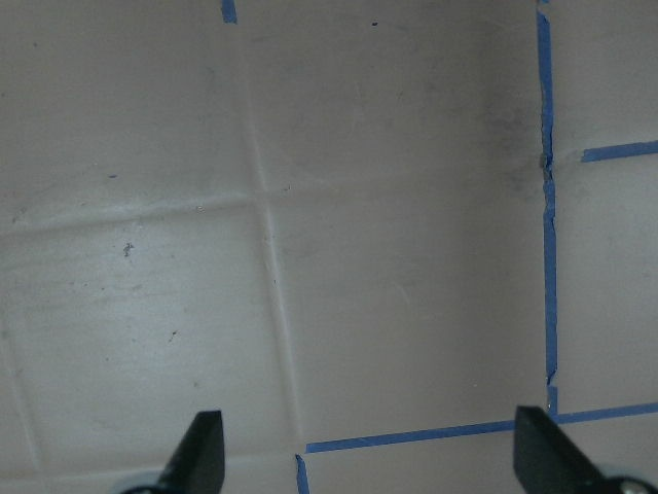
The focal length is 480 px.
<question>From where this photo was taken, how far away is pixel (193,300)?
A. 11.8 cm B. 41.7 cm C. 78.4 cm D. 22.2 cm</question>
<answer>B</answer>
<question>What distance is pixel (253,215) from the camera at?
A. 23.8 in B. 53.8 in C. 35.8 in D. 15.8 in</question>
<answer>D</answer>
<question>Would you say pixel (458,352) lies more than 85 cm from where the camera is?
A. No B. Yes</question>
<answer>A</answer>
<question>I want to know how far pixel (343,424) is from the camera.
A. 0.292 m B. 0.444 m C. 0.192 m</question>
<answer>B</answer>
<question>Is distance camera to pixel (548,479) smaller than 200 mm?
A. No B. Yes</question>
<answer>B</answer>
